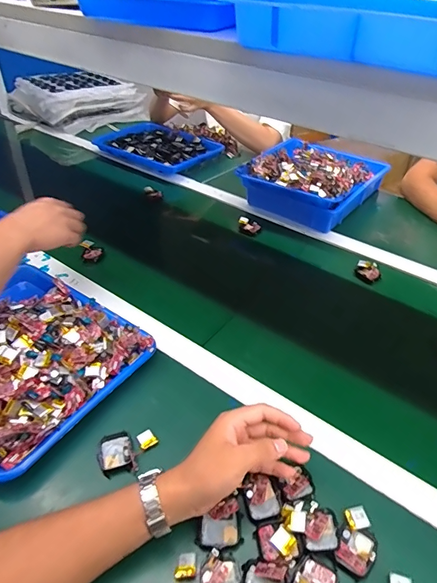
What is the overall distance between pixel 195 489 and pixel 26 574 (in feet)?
0.481

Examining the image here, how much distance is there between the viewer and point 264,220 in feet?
2.832

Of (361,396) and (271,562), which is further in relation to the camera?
(361,396)

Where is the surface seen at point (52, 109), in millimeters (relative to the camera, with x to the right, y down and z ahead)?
(-489, -542, 1195)

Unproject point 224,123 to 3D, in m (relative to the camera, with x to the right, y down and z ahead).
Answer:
(0.017, -0.486, 1.135)

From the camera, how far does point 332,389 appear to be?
57.9 centimetres

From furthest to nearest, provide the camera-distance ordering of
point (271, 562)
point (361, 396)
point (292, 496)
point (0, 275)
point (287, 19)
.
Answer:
point (361, 396) → point (0, 275) → point (292, 496) → point (271, 562) → point (287, 19)

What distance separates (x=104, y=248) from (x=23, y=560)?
534mm

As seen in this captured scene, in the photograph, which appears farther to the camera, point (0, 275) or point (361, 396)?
point (361, 396)

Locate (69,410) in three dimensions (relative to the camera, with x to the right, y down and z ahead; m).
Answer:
(-0.179, 0.143, 0.512)

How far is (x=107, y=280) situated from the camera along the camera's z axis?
0.823m

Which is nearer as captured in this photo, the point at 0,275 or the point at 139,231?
the point at 0,275

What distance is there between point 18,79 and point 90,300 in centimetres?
103.4

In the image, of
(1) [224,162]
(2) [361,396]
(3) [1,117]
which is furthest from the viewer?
(3) [1,117]

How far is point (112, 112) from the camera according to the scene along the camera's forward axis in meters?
1.306

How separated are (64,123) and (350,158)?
2.838 ft

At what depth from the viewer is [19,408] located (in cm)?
50.9

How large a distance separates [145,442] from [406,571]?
0.299 metres

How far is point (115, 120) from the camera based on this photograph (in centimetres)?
133.5

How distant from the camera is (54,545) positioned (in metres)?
0.369

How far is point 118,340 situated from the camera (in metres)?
0.580

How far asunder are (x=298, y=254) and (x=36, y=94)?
986 mm

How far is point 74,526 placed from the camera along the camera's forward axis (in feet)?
1.246
